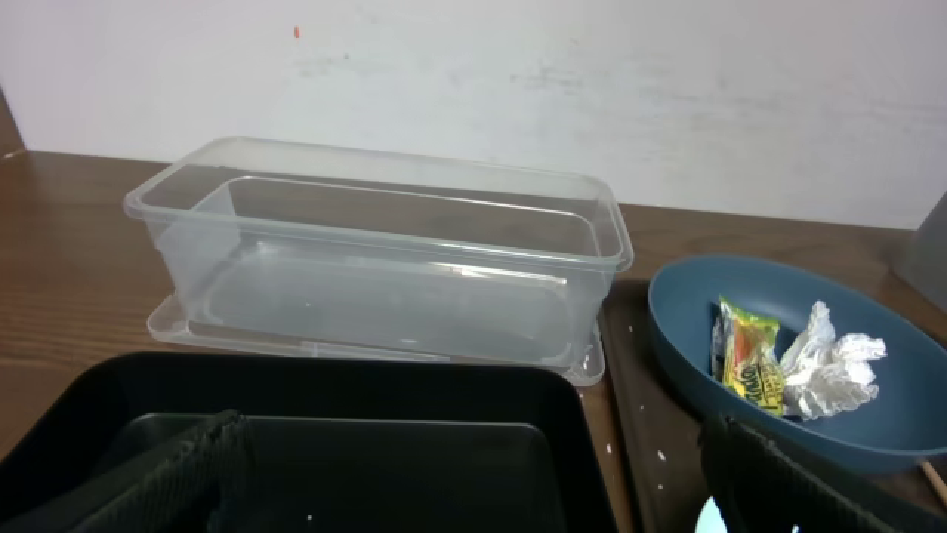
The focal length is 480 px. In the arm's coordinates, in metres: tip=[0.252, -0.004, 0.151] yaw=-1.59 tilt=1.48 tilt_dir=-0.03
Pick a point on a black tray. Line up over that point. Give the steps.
Black tray: pixel (327, 443)
Going straight down, the gripper lands: below the picture
Gap right in the picture ≈ -0.067 m
Gap up in the picture ≈ 0.119 m
Picture right, in the arm's axes = (cos(yaw), sin(yaw)) = (cos(-1.59), sin(-1.59)) = (-0.019, -1.000)
Picture up, in the arm's axes = (-sin(yaw), cos(yaw)) = (1.000, -0.019)
Move = gap right × picture right + gap up × picture up = -0.067 × (-0.019, -1.000) + 0.119 × (1.000, -0.019) = (0.120, 0.065) m
New position = tip + move = (0.252, -0.004) + (0.120, 0.065) = (0.372, 0.061) m
Distance to move = √(0.120² + 0.065²) = 0.136 m
Already lined up (within 0.02 m)? 0.136 ≥ 0.02, so no
